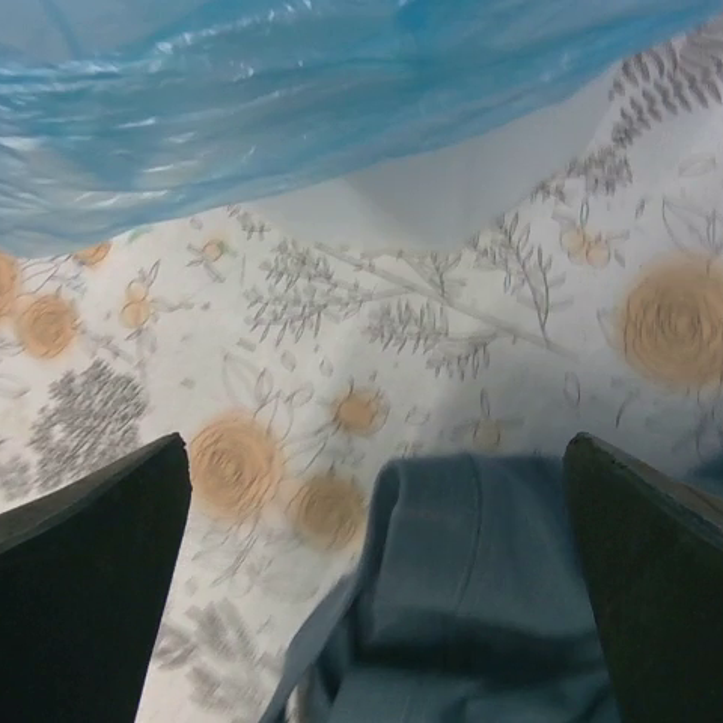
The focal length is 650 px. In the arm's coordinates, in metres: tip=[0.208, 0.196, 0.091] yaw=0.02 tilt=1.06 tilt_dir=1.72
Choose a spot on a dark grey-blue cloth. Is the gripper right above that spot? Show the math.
Dark grey-blue cloth: at (488, 604)
Spot straight below the gripper: (409, 455)
Offset right in the picture ~ 0.021 m
Offset up in the picture ~ -0.043 m
Picture right, in the arm's axes = (cos(yaw), sin(yaw)) = (cos(0.02), sin(0.02)) = (1.000, 0.020)
Picture up, in the arm's axes = (-sin(yaw), cos(yaw)) = (-0.020, 1.000)
Move = offset right * picture right + offset up * picture up = 0.021 * (1.000, 0.020) + (-0.043) * (-0.020, 1.000) = (0.022, -0.043) m
New position = tip + move = (0.208, 0.196) + (0.022, -0.043) = (0.230, 0.153) m
Distance to move = sqrt(0.022**2 + (-0.043)**2) = 0.048 m
Lined up (within 0.02 m)? 0.048 >= 0.02, so no
